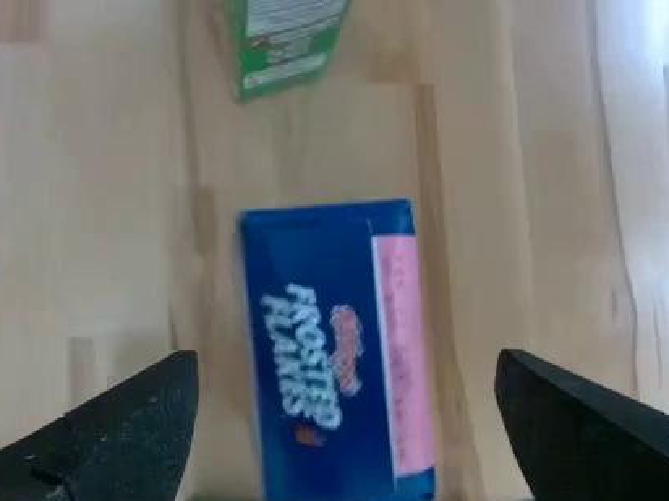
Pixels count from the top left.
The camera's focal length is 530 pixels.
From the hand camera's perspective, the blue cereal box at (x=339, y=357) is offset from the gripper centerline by 0.1 centimetres up.
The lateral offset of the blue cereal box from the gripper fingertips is 0.4 centimetres left.
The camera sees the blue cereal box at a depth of 11.6 centimetres.
